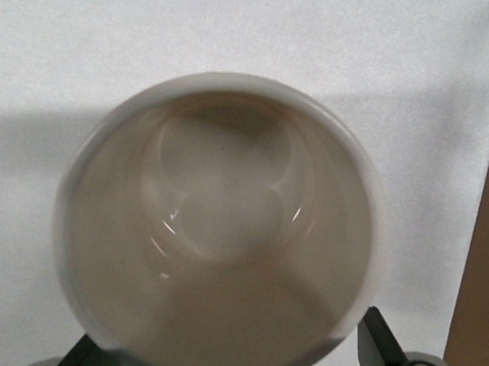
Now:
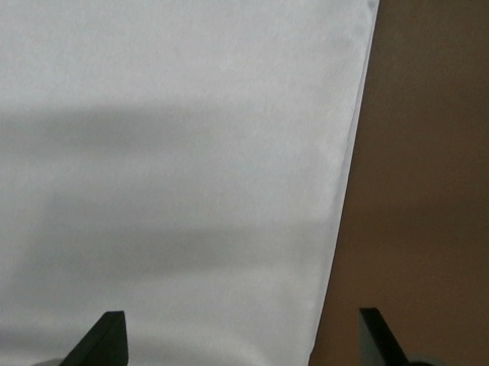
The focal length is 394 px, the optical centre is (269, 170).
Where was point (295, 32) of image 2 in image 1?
out of view
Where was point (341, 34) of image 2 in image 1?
out of view
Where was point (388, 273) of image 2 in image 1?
out of view
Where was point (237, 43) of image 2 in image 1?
out of view
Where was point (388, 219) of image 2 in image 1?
out of view
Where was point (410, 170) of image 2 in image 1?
out of view
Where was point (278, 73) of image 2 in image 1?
[410, 10]
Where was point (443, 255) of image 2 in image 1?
out of view
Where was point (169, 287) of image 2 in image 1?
hidden
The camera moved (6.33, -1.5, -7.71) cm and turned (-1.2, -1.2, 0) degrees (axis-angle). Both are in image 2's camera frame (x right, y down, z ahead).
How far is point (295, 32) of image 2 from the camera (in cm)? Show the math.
Match in image 1: out of view, so can't triangulate
Depth by eye ≈ 25.1 cm
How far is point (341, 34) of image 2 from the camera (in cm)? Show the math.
Match in image 1: out of view, so can't triangulate
Depth by eye ≈ 25.2 cm
